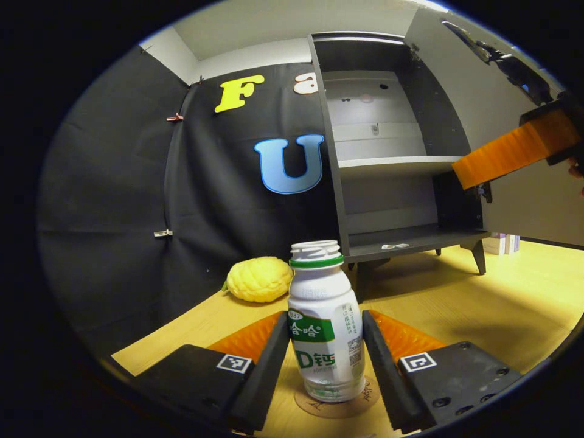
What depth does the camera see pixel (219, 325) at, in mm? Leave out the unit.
386
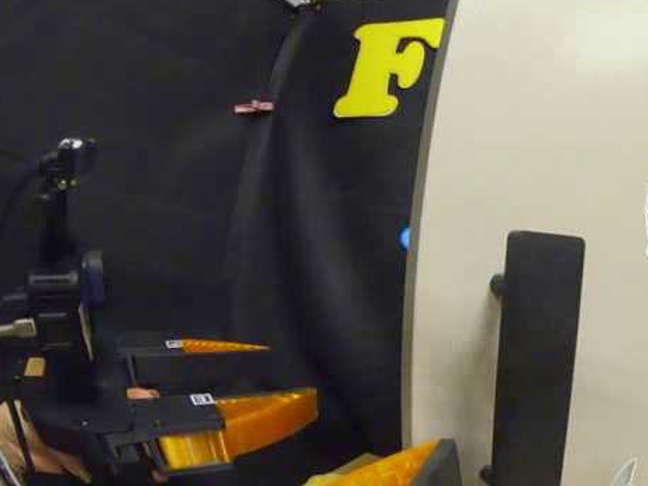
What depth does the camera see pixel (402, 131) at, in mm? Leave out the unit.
998
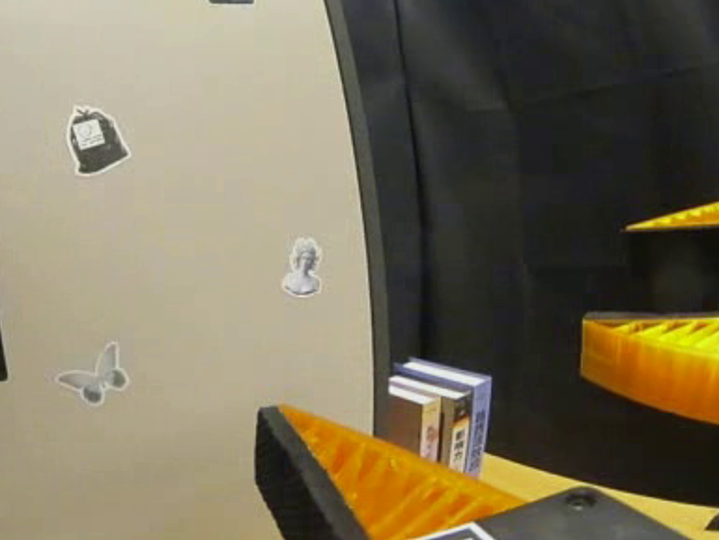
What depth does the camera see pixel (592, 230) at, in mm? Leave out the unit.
1204
